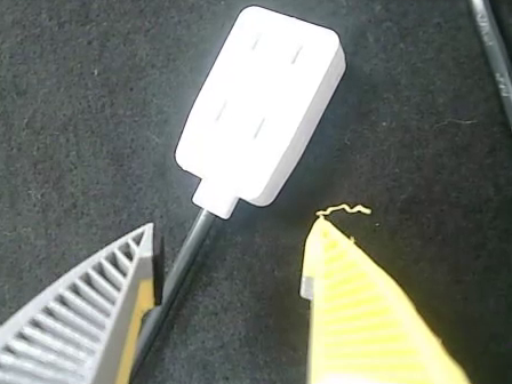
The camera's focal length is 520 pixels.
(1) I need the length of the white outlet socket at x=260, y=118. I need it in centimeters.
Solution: It's 4.8 centimeters long.
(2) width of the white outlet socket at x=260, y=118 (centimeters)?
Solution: Around 3.2 centimeters, I'd say.
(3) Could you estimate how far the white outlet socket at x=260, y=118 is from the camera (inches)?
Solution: Somewhere near 5.3 inches.
